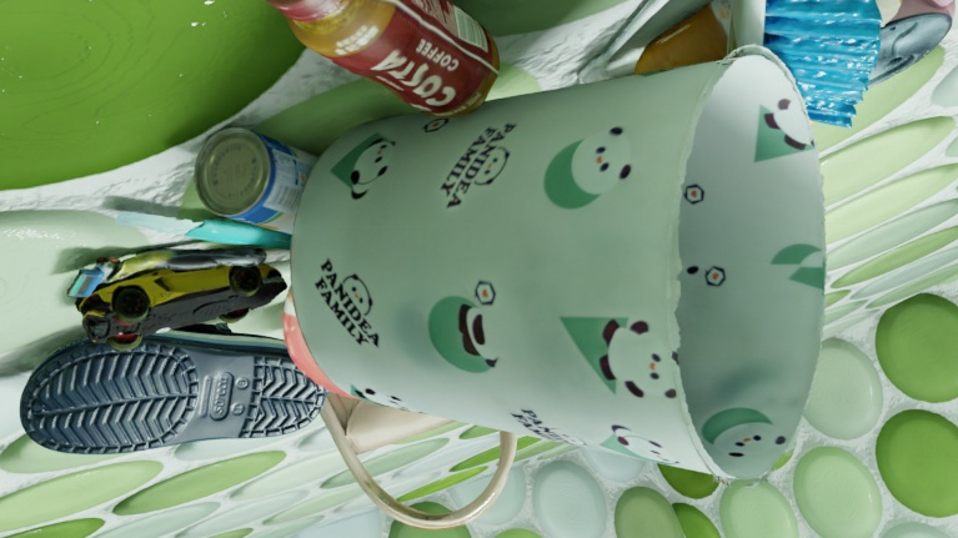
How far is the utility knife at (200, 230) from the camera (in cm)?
79.7
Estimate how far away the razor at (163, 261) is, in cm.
80.2
